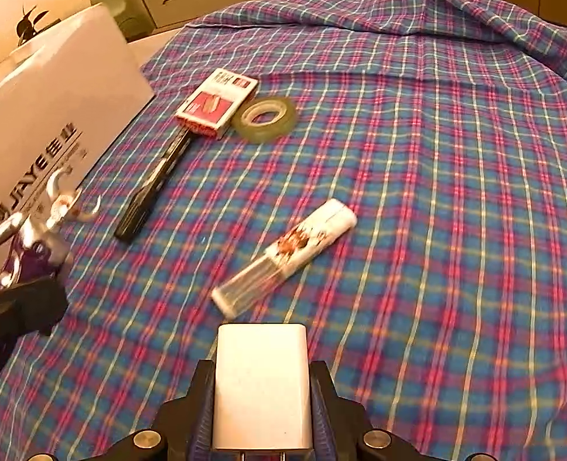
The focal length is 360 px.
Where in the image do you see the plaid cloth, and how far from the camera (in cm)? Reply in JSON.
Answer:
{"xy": [495, 231], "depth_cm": 17.4}

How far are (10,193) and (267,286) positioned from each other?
8.57 inches

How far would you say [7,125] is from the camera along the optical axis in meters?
0.205

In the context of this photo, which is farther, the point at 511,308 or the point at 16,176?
the point at 16,176

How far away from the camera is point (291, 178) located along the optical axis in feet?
0.749

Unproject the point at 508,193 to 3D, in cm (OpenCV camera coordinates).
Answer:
(13.7, -2.6, 18.6)

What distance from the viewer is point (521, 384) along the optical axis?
0.124 m

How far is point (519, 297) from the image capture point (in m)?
0.149

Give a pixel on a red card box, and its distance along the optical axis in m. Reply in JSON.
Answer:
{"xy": [216, 103], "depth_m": 0.275}

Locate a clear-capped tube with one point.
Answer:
[284,255]

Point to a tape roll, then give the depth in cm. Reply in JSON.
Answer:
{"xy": [265, 117], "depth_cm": 27.5}

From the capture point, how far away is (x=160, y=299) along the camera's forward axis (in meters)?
0.190

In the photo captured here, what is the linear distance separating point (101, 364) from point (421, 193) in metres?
0.210

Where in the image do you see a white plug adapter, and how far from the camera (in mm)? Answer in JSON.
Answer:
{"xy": [262, 387], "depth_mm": 102}

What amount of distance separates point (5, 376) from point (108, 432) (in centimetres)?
11.4

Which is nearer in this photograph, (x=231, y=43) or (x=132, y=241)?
(x=132, y=241)

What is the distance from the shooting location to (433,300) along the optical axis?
0.526ft

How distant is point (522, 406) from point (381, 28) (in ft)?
1.154

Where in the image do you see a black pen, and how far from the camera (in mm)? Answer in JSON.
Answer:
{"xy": [152, 188], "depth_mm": 240}

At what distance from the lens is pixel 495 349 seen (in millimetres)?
137

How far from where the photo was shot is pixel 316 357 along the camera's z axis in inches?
6.09

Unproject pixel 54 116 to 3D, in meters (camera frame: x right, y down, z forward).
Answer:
(-0.188, -0.102, 0.244)

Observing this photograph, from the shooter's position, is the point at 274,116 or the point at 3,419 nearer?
the point at 3,419
